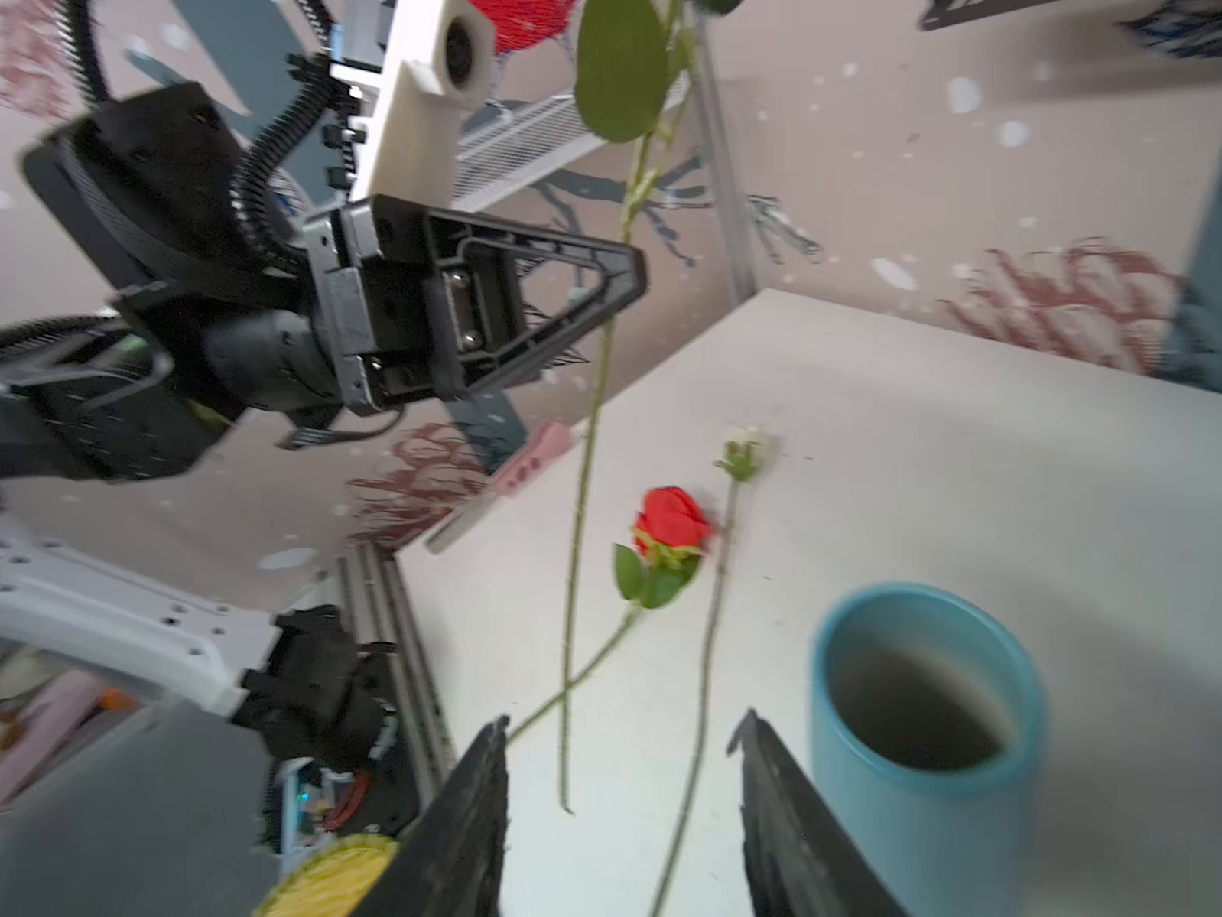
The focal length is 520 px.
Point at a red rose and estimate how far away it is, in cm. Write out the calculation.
Location: (671, 520)
Edge pixels: (635, 524), (703, 513)
Apparent span = √((703 − 635)² + (524 − 513)²) = 69 px
Physical span ≈ 6.9 cm
Distance from the camera = focal length × physical span ÷ apparent span = 520 × 6.9 ÷ 69 = 52.0 cm
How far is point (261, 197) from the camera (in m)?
0.208
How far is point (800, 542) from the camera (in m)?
0.495
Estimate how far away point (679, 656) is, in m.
0.454
